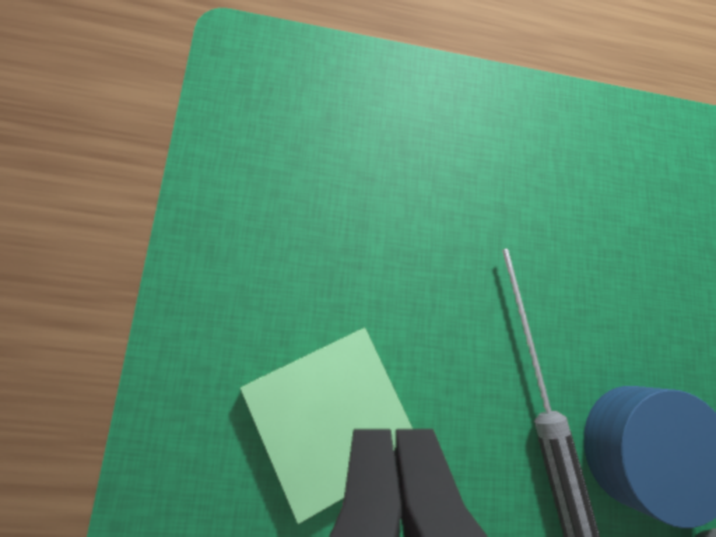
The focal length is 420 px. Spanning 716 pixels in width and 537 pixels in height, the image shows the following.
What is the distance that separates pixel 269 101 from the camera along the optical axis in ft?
0.738

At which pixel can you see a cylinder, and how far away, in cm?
(655, 453), 19.0 cm

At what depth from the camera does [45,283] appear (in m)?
0.191

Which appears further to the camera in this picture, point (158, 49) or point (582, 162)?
point (582, 162)

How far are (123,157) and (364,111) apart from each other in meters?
0.127

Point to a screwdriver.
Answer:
(558, 448)

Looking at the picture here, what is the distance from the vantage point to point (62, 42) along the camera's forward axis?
8.45 inches

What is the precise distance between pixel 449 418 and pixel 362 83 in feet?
0.614

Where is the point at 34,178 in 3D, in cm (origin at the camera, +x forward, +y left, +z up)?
(19.9, 15.5, 4.3)

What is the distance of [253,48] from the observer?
0.230 metres

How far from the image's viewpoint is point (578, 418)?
21.5 centimetres

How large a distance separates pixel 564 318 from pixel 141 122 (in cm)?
24.5

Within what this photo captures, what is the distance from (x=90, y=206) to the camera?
20.0 centimetres

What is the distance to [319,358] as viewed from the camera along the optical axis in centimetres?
19.3

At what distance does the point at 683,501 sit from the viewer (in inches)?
7.38

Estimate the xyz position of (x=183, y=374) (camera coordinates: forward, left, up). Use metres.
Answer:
(0.191, 0.080, -0.049)

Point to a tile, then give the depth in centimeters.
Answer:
(322,417), 18.8 centimeters

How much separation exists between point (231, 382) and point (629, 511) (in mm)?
209

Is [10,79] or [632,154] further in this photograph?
[632,154]

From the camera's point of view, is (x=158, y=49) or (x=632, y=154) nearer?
(x=158, y=49)
